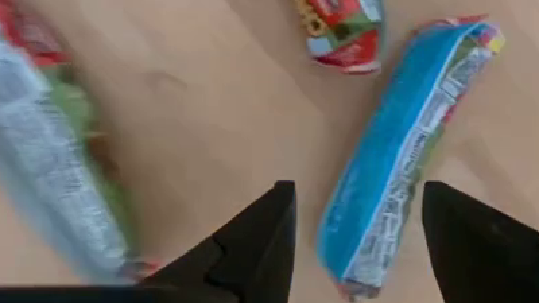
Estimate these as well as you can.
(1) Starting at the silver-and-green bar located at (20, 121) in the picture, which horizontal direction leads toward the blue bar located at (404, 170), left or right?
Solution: Right
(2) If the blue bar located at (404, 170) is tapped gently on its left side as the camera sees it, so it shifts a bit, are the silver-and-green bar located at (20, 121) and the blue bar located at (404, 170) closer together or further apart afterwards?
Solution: Further apart
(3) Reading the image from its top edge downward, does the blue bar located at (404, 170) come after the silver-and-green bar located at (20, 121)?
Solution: Yes
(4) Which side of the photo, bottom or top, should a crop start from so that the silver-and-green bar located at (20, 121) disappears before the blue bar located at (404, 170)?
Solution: Top
